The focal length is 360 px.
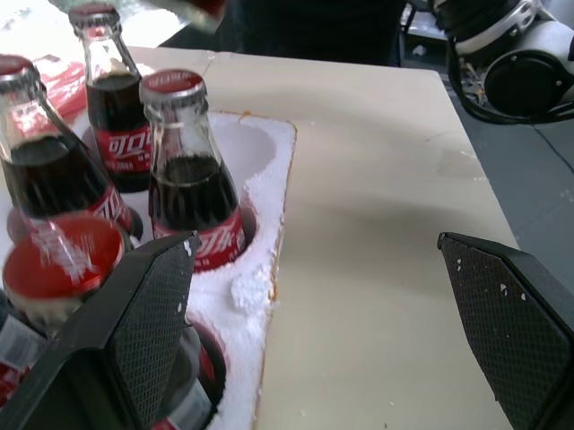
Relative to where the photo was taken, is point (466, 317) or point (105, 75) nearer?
point (466, 317)

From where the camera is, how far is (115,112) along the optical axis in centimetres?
23.1

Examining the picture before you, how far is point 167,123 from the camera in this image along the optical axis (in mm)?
159

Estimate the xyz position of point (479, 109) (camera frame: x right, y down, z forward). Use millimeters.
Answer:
(181, -101, 330)

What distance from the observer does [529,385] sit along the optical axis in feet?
0.213

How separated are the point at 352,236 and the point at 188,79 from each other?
7.93 inches

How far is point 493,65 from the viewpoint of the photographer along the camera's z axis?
0.285 m

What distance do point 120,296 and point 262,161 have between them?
0.178 metres

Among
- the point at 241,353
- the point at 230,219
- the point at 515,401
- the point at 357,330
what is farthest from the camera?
the point at 357,330

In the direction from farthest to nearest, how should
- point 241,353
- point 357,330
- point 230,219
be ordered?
point 357,330 → point 230,219 → point 241,353

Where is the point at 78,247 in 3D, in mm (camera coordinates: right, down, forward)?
(-46, 7, 77)

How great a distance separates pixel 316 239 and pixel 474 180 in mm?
205

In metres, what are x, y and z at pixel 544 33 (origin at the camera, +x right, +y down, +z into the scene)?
(0.201, -0.143, 0.271)

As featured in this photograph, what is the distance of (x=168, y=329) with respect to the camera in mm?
78

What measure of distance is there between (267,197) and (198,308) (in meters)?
0.078

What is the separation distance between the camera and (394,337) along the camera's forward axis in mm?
250

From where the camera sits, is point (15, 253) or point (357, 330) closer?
point (15, 253)

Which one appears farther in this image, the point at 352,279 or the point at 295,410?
the point at 352,279

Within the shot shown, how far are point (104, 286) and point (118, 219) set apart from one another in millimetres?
147

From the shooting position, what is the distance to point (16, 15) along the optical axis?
0.476 metres

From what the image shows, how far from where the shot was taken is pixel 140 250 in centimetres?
8.1

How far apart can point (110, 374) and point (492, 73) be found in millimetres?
333

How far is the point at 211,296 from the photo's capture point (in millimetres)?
163
